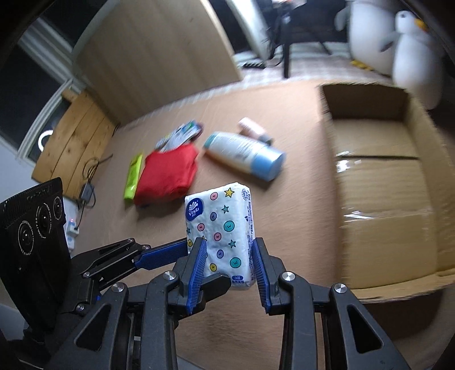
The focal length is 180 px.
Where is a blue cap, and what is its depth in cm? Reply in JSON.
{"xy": [268, 162], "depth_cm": 21.2}
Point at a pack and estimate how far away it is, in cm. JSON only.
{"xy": [225, 219], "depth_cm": 11.5}
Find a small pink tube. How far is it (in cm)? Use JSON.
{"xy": [252, 128], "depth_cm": 26.2}
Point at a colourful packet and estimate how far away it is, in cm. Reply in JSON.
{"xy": [179, 133], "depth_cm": 35.2}
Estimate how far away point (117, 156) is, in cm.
51.1
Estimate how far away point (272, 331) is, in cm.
15.5
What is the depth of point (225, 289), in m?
0.10
